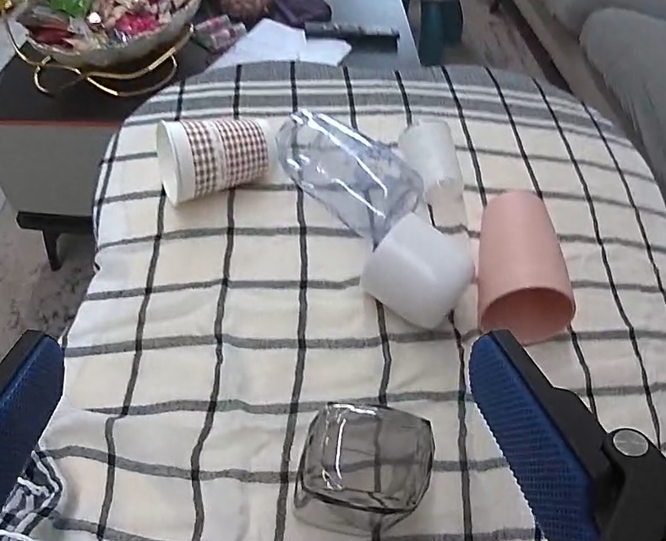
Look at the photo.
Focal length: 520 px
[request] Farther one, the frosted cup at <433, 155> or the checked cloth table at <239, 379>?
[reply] The frosted cup.
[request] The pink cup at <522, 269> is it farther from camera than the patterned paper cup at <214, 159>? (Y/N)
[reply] N.
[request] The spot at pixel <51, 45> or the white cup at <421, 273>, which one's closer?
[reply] The white cup at <421, 273>.
